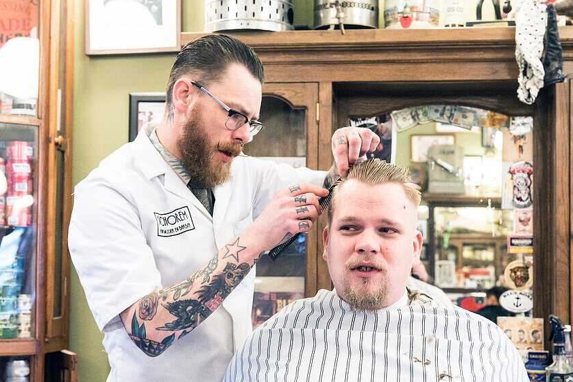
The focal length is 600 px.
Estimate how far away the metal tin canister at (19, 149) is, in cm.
242.2
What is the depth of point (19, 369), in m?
2.414
